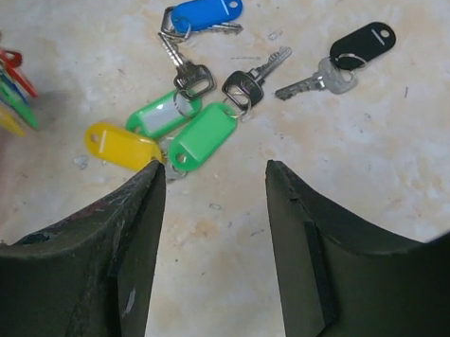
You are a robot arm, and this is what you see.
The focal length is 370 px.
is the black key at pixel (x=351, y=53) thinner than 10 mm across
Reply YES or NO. NO
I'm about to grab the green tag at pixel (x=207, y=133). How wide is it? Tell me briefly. Close to 22 mm.
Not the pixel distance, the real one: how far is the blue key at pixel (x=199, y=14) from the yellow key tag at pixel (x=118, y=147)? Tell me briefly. About 100 mm apart.
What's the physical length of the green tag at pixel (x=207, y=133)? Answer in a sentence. It measures roughly 49 mm.
